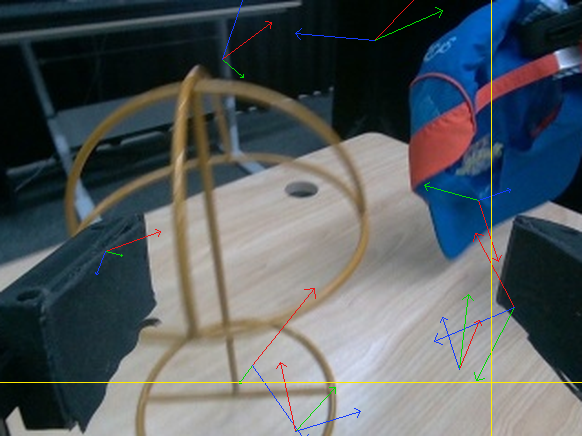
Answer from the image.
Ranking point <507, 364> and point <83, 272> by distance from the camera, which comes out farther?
Point <507, 364>
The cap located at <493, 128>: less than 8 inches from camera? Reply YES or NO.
NO
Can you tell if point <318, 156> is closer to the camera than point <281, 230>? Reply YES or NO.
NO
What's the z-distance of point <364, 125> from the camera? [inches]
66.5 inches
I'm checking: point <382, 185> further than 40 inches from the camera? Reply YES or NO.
NO
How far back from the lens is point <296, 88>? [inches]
105.5 inches
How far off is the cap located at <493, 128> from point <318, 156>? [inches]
14.5 inches
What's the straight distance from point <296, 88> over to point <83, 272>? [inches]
108.5 inches
